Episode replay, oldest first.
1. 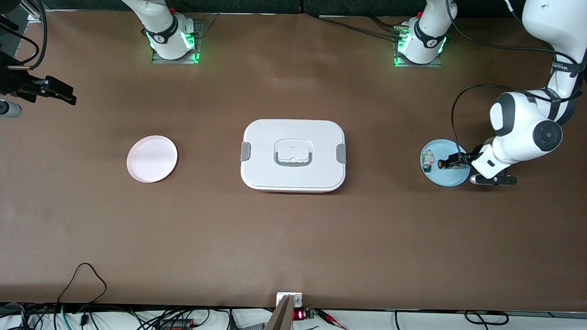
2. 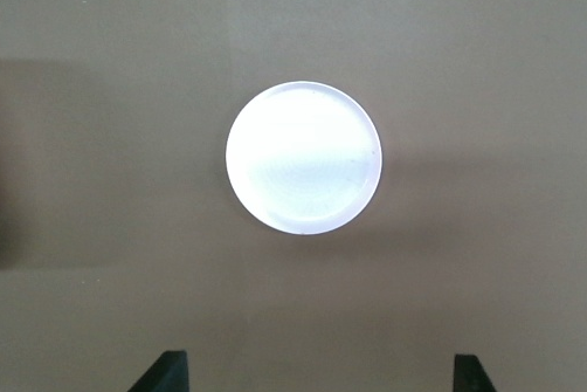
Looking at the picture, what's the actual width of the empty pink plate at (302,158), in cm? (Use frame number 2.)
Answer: 18.6 centimeters
